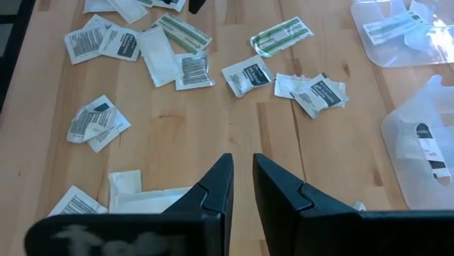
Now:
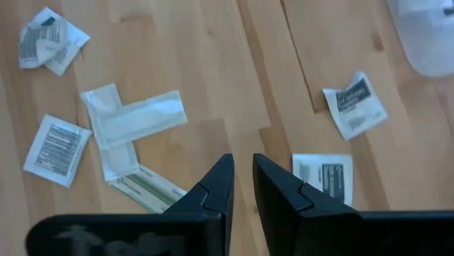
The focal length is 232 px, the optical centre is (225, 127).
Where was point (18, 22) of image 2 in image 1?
[78, 102]
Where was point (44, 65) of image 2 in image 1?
[87, 141]
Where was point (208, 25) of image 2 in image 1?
[231, 134]
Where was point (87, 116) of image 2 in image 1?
[108, 194]
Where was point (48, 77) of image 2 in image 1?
[86, 153]
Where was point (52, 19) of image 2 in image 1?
[106, 106]
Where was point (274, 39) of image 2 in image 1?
[285, 157]
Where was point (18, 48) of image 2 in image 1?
[71, 124]
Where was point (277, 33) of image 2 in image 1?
[289, 152]
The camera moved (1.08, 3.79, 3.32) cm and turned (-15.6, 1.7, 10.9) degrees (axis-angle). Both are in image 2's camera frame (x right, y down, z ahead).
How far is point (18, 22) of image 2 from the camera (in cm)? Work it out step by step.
In image 1: (78, 102)
Lens distortion: small
Without the rotation = (78, 102) rotated by (15.6, -1.7, -10.9) degrees = (52, 66)
Shift in y = 66 − 22 = 44 px
Pixels from centre = 66 − 127 = -61 px
Depth = (focal length × move down − pixels from centre × move ahead) ÷ shift = (232 × 3.79 − (-61) × 3.32) ÷ 44 = (879.28 − (-202.52)) ÷ 44 = 1081.8 ÷ 44 = 24.6 cm
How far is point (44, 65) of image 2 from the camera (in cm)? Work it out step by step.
In image 1: (87, 141)
Lens distortion: small
Without the rotation = (87, 141) rotated by (15.6, -1.7, -10.9) degrees = (76, 105)
Shift in y = 105 − 65 = 40 px
Pixels from centre = 105 − 127 = -22 px
Depth = (focal length × move down − pixels from centre × move ahead) ÷ shift = (232 × 3.79 − (-22) × 3.32) ÷ 40 = (879.28 − (-73.04)) ÷ 40 = 952.32 ÷ 40 = 23.8 cm
